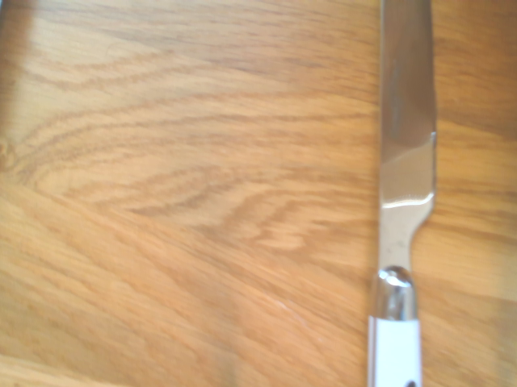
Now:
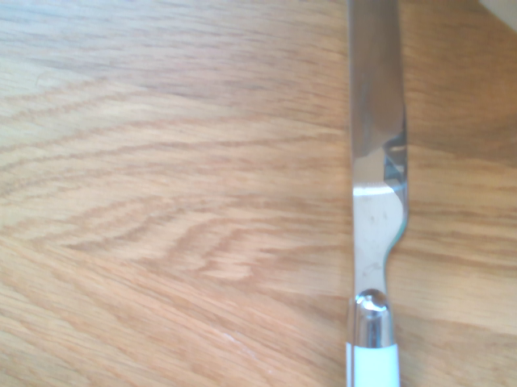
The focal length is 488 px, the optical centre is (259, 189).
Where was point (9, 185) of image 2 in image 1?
[76, 150]
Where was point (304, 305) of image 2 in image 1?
[354, 276]
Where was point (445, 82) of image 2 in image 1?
[495, 67]
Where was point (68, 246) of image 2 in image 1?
[130, 210]
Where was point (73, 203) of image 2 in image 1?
[137, 170]
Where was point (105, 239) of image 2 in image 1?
[166, 205]
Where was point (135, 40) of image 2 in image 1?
[202, 17]
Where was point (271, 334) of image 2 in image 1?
[321, 303]
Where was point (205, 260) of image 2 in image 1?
[260, 230]
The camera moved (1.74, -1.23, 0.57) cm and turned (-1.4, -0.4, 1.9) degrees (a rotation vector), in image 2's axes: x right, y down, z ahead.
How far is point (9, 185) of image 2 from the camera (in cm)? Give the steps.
Match in image 1: (76, 150)
Lens distortion: small
Without the rotation = (76, 150) rotated by (1.4, 0.4, -1.9) degrees = (78, 144)
Parallax in x = 78 − 9 = 69 px
Pixels from centre = 78 − 259 = -181 px
Depth = (focal length × move right − pixels from centre × move ahead) ÷ parallax = (488 × 1.74 − (-181) × 0.57) ÷ 69 = (849.12 − (-103.17)) ÷ 69 = 952.29 ÷ 69 = 13.8 cm
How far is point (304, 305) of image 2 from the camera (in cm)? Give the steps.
Match in image 1: (354, 276)
Lens distortion: small
Without the rotation = (354, 276) rotated by (1.4, 0.4, -1.9) degrees = (360, 261)
Parallax in x = 360 − 304 = 56 px
Pixels from centre = 360 − 259 = 101 px
Depth = (focal length × move right − pixels from centre × move ahead) ÷ parallax = (488 × 1.74 − 101 × 0.57) ÷ 56 = (849.12 − 57.57) ÷ 56 = 791.55 ÷ 56 = 14.1 cm
